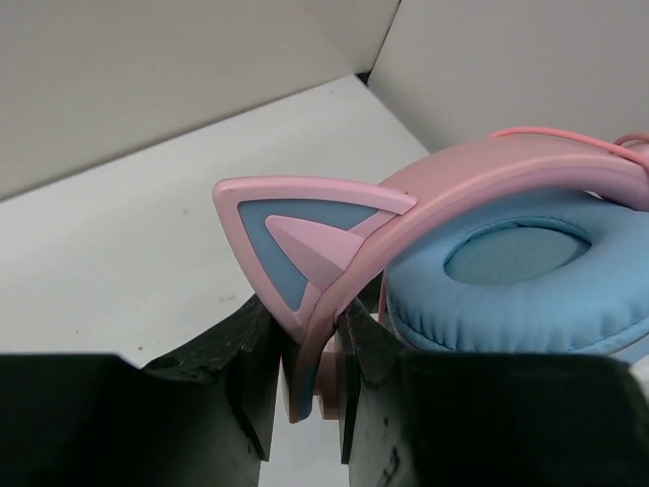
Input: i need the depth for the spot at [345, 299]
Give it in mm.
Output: Approximately 111 mm.
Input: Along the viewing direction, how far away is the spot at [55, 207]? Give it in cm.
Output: Approximately 60.3 cm.
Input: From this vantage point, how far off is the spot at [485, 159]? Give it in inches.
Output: Approximately 4.2 in.
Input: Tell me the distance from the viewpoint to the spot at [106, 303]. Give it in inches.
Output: Approximately 22.1 in.
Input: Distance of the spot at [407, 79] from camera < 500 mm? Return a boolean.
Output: False
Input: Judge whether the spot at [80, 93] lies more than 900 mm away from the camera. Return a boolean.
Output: False
